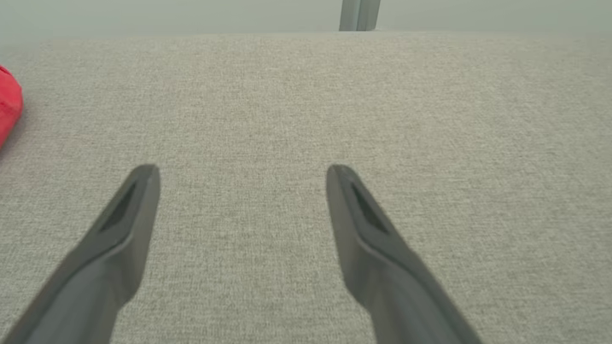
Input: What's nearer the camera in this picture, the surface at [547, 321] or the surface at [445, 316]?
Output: surface at [445, 316]
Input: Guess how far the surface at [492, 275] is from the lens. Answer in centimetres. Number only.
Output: 21.1
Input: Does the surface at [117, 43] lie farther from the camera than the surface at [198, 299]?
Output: Yep.
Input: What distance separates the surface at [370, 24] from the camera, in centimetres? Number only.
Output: 77.8
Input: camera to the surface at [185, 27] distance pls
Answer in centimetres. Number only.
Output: 71.6
